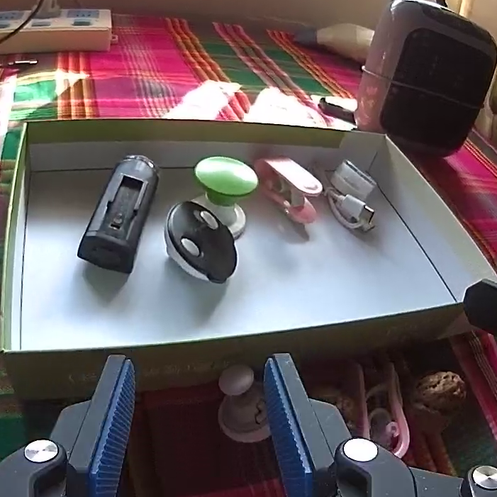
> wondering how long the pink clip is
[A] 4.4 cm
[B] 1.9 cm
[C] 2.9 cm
A
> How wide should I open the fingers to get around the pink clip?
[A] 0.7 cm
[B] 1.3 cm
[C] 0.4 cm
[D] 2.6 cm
D
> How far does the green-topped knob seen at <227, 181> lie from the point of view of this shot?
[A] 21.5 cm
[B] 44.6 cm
A
